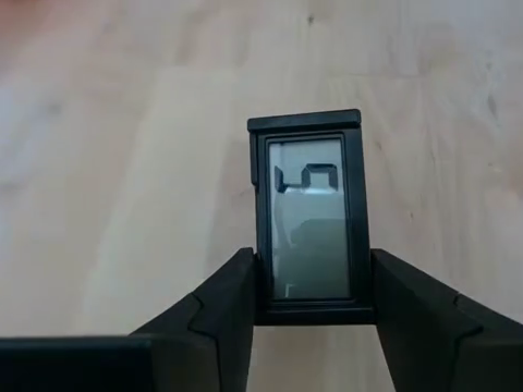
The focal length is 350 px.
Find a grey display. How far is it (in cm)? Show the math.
Pixel: (307, 184)
Endpoints: (304, 141), (312, 298)
Span in pixels = sqrt((312 - 304)^2 + (298 - 141)^2) = 157 px
True span: about 4.6 cm
Depth = focal length * true span / span in pixels = 350 * 4.6 / 157 = 10.3 cm
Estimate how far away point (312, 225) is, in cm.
10.0
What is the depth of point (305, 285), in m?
0.10
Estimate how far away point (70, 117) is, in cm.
18.8
